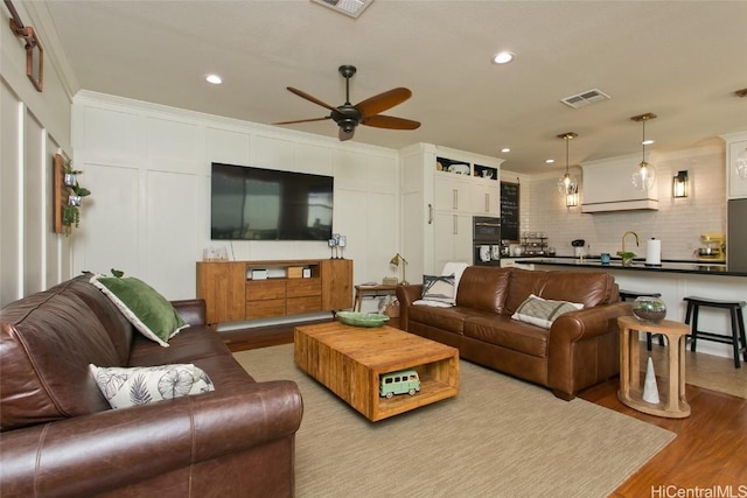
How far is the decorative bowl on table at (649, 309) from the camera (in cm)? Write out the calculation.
Opposite edges: (631, 309), (666, 309)
Actual size ≈ 24.1 cm
Size in the image = 666 − 631 = 35 px
Focal length ≈ 360 px
Depth = focal length × actual size / size in the image = 360 × 24.1 / 35 = 247.9 cm
